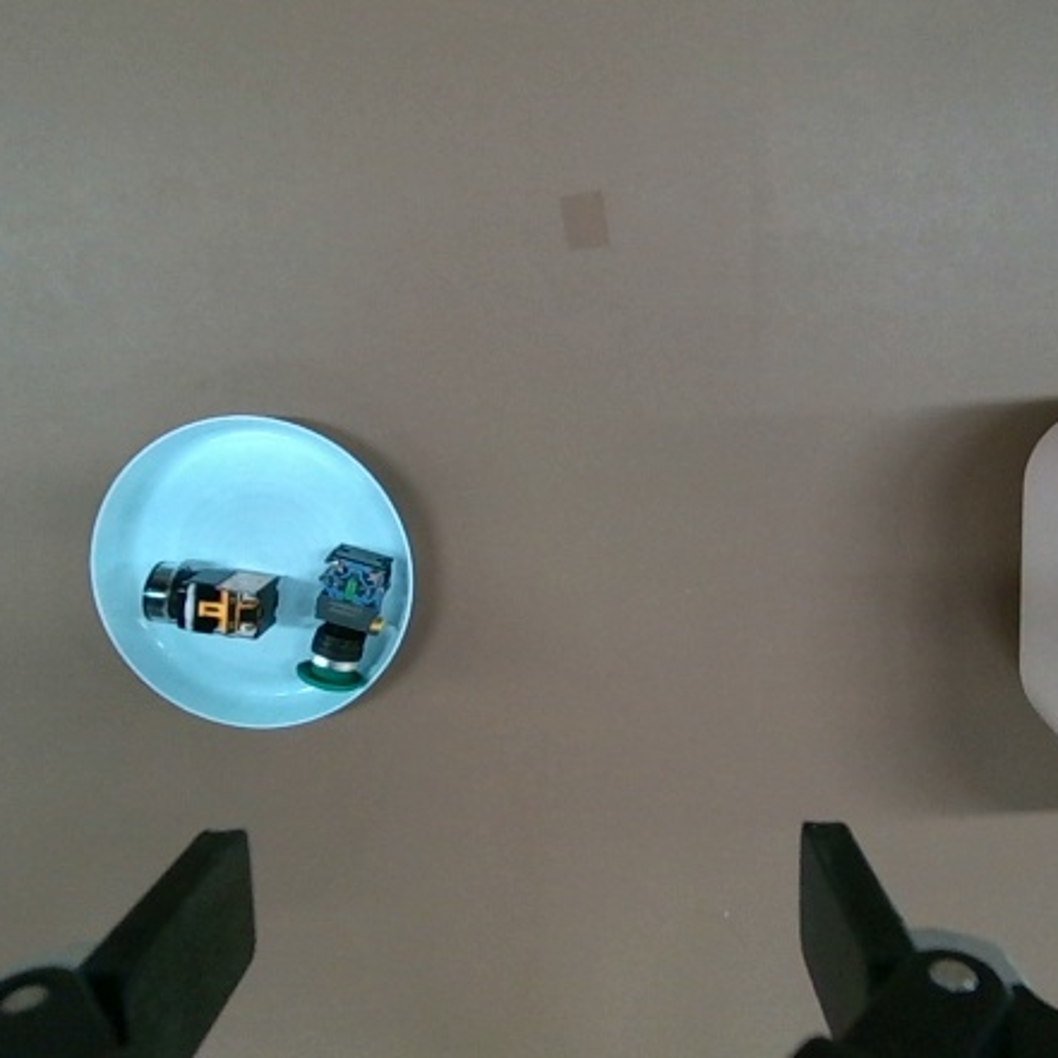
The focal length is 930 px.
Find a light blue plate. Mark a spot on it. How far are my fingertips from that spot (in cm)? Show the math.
Where the fingertips would meet: at (532, 844), depth: about 16.4 cm
Light blue plate: at (238, 493), depth: about 53.9 cm
Ahead = object depth - fingertip depth = 53.9 - 16.4 = 37.5 cm
Right of the fingertips: about -19.4 cm
Down from the fingertips: about -6.2 cm
Distance = sqrt(ahead^2 + right^2 + down^2) = sqrt(37.5^2 + (-19.4)^2 + (-6.2)^2) = 42.7 cm
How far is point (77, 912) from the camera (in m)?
0.59
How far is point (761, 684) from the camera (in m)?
0.56
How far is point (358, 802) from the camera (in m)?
0.58
